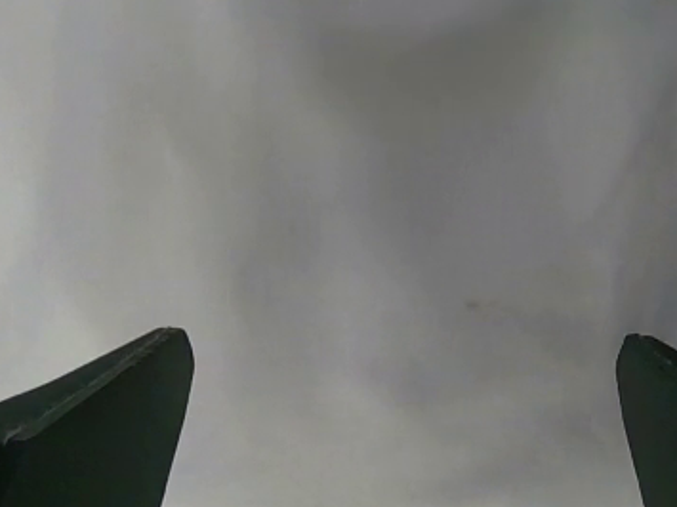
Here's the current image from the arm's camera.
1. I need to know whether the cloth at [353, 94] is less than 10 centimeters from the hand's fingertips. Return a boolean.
True
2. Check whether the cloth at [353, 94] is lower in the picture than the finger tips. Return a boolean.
False
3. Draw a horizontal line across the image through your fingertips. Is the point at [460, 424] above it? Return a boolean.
False
